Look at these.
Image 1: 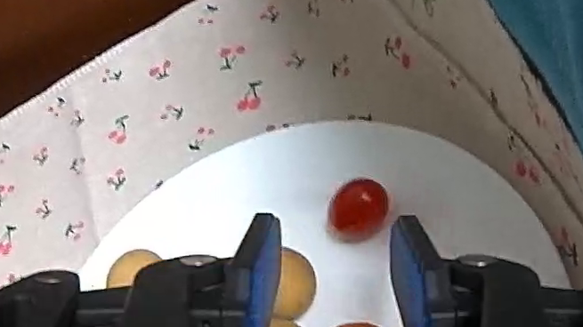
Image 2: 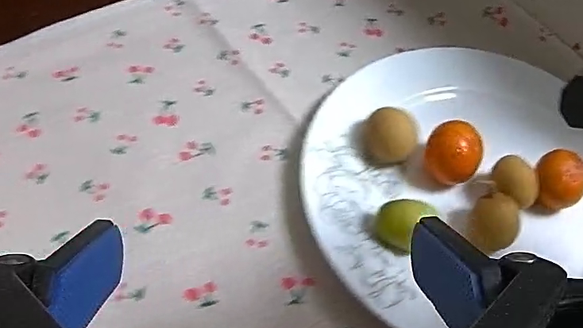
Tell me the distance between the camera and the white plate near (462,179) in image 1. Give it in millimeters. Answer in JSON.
{"value_mm": 225}

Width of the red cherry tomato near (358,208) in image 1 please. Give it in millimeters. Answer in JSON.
{"value_mm": 23}

